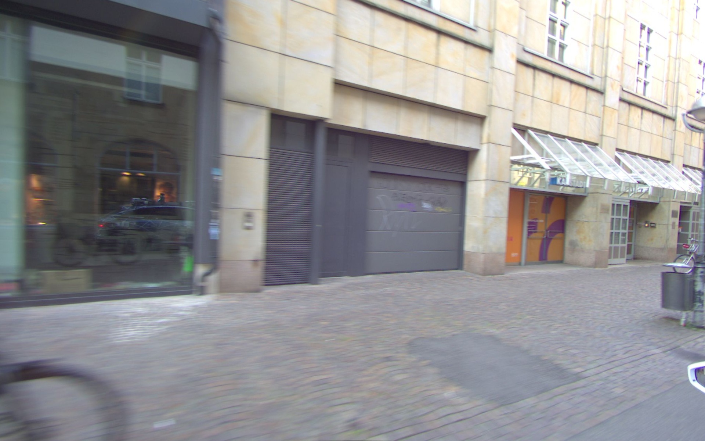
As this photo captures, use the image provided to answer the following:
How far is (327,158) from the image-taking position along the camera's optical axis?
7585 mm

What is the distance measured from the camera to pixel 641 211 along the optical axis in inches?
592

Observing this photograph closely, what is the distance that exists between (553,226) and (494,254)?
4448 millimetres

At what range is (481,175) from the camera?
916 cm

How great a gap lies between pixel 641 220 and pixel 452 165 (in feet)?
36.2

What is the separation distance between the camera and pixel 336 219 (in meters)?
7.90

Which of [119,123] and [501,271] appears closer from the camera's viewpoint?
[501,271]

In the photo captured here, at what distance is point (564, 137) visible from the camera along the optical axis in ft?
35.8

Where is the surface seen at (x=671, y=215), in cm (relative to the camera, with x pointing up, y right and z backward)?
(35, 1461, -1669)

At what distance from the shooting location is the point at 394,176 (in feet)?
28.5

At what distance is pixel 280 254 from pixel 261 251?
14.3 inches

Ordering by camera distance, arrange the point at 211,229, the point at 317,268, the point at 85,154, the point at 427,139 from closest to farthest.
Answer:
the point at 211,229
the point at 317,268
the point at 427,139
the point at 85,154

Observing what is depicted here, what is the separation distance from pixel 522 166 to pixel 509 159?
107 cm

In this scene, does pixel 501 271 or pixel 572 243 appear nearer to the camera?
pixel 501 271

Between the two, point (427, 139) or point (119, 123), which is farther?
point (119, 123)

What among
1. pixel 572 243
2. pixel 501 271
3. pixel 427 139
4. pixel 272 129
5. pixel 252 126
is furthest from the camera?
pixel 572 243

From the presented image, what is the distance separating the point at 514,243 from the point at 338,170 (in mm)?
6730

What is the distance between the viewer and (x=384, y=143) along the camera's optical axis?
829cm

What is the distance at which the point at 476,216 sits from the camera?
9.32 meters

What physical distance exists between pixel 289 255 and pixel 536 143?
786cm

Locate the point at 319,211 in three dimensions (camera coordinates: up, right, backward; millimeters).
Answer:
(226, -751, -7544)

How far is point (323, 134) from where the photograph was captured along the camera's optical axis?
296 inches

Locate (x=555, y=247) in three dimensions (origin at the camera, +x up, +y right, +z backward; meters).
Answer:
(-0.83, 6.99, -12.62)
